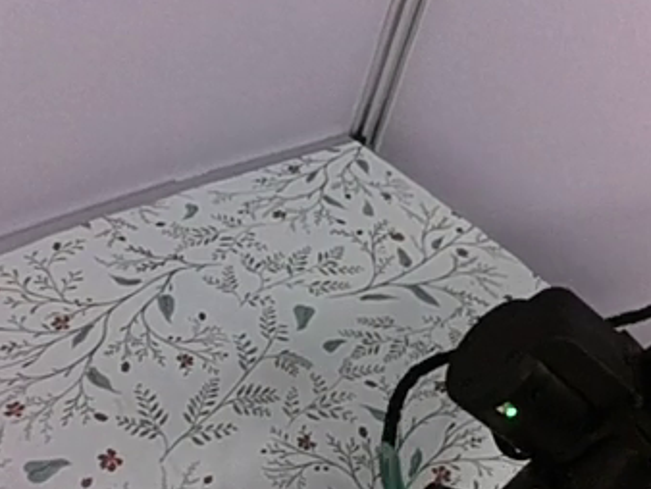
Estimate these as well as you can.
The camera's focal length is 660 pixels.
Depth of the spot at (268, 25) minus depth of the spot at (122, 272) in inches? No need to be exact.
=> 4 inches
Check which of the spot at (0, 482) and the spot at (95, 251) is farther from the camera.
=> the spot at (95, 251)
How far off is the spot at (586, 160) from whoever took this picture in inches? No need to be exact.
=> 27 inches
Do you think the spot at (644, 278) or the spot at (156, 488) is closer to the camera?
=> the spot at (156, 488)
